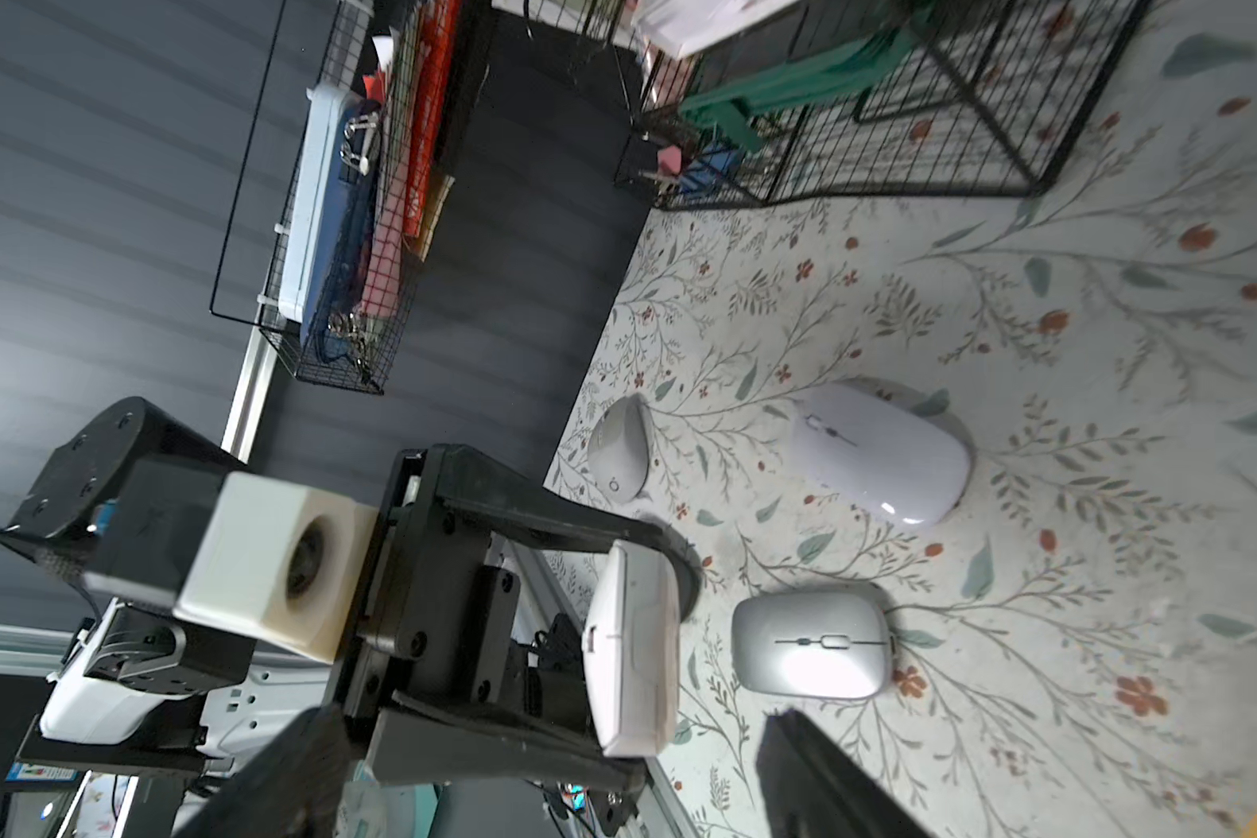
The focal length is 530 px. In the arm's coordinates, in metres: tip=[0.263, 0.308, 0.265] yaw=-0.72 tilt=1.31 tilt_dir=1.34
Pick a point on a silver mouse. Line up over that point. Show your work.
Silver mouse: pixel (810, 638)
Going straight down, the gripper lands at: (1148, 770)
Gap right in the image ~ -0.116 m
Gap up in the image ~ 0.064 m
Image right, in the arm's axes = (cos(yaw), sin(yaw)) = (cos(-0.72), sin(-0.72)) = (0.752, -0.659)
Image up, in the arm's axes = (-sin(yaw), cos(yaw)) = (0.659, 0.752)
Move = gap right * image right + gap up * image up = -0.116 * (0.752, -0.659) + 0.064 * (0.659, 0.752) = (-0.045, 0.125) m
Goal = tip + move = (0.263, 0.308) + (-0.045, 0.125) = (0.218, 0.433) m
Length of the move = sqrt((-0.045)**2 + 0.125**2) = 0.133 m
Lined up before moving (within 0.02 m)? 0.133 >= 0.02, so no
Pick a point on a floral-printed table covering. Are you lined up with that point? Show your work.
Floral-printed table covering: pixel (1107, 327)
Going straight down, the gripper lands at: (1148, 770)
Gap right in the image ~ 0.058 m, ignoring height (the point only appears left of the landing spot because of the viewpoint)
Gap up in the image ~ 0.163 m
Image right, in the arm's axes = (cos(yaw), sin(yaw)) = (cos(-0.72), sin(-0.72)) = (0.752, -0.659)
Image up, in the arm's axes = (-sin(yaw), cos(yaw)) = (0.659, 0.752)
Move = gap right * image right + gap up * image up = 0.058 * (0.752, -0.659) + 0.163 * (0.659, 0.752) = (0.151, 0.084) m
Goal = tip + move = (0.263, 0.308) + (0.151, 0.084) = (0.414, 0.392) m
Length of the move = sqrt(0.151**2 + 0.084**2) = 0.173 m
Lined up (within 0.02 m)? 0.173 >= 0.02, so no
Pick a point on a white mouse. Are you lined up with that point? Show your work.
White mouse: pixel (863, 447)
Going straight down, the gripper lands at: (1148, 770)
Gap right in the image ~ -0.052 m
Gap up in the image ~ 0.152 m
Image right, in the arm's axes = (cos(yaw), sin(yaw)) = (cos(-0.72), sin(-0.72)) = (0.752, -0.659)
Image up, in the arm's axes = (-sin(yaw), cos(yaw)) = (0.659, 0.752)
Move = gap right * image right + gap up * image up = -0.052 * (0.752, -0.659) + 0.152 * (0.659, 0.752) = (0.061, 0.149) m
Goal = tip + move = (0.263, 0.308) + (0.061, 0.149) = (0.324, 0.457) m
Length of the move = sqrt(0.061**2 + 0.149**2) = 0.161 m
Lined up (within 0.02 m)? 0.161 >= 0.02, so no
